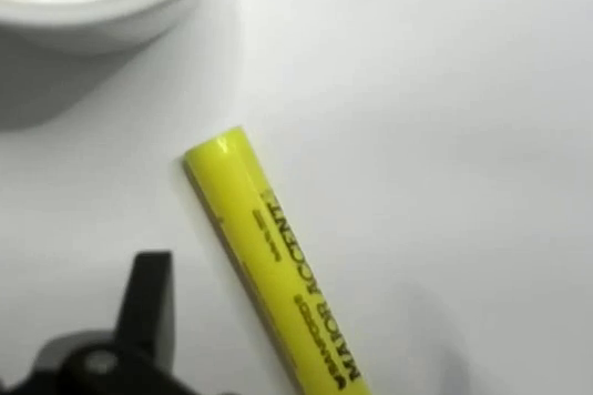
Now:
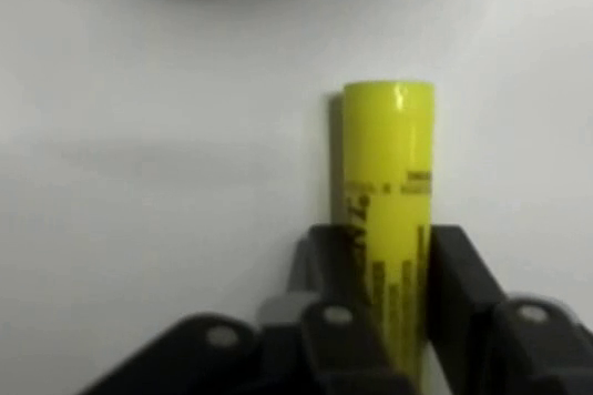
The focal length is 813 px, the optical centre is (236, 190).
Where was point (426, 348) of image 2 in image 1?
moved
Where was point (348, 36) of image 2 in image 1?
[145, 127]
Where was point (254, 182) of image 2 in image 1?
[106, 248]
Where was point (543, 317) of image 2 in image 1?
on the gripper
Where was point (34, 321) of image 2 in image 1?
out of view
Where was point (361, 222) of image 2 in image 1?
moved
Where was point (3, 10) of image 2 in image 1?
out of view
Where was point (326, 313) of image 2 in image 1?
on the gripper
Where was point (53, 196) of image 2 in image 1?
out of view
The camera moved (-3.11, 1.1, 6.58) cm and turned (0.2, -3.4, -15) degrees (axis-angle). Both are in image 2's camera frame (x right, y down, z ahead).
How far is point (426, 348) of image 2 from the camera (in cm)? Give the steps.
In image 1: it moved, so can't triangulate
Depth by eye ≈ 16.7 cm
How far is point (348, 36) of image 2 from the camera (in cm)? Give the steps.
In image 1: (145, 127)
Lens distortion: small
Without the rotation = (145, 127) rotated by (-0.2, 3.4, 15) degrees = (212, 115)
Parallax in x = 212 − 348 = -136 px
Pixels from centre = 212 − 236 = -24 px
Depth = (focal length × move right − pixels from centre × move ahead) ÷ parallax = (813 × (-3.11) − (-24) × 6.58) ÷ (-136) = (-2528.43 − (-157.92)) ÷ (-136) = -2370.51 ÷ (-136) = 17.4 cm
